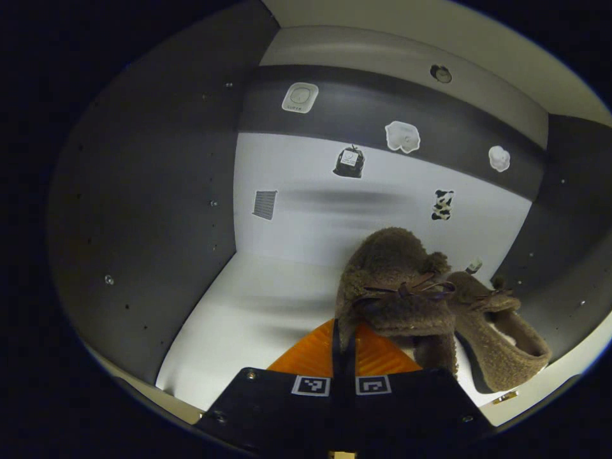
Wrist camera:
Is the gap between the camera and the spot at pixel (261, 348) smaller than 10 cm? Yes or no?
no
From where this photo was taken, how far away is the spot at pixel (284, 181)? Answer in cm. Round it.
about 25 cm
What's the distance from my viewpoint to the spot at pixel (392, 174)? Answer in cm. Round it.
about 22 cm
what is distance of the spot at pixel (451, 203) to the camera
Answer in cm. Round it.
about 22 cm
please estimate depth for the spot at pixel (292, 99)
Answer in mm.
about 196 mm
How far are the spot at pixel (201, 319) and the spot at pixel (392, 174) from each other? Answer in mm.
about 293 mm
